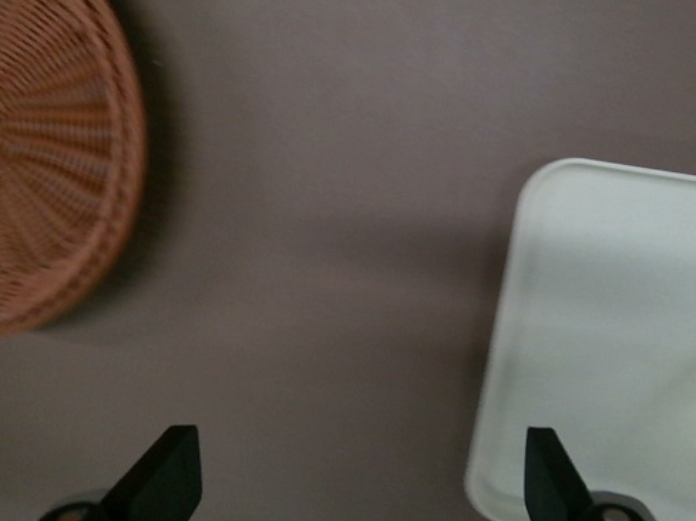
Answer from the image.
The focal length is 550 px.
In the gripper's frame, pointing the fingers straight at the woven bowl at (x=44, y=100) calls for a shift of 23.5 cm left and 12.2 cm up.
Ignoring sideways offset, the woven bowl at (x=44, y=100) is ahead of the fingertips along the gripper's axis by 23.6 cm.
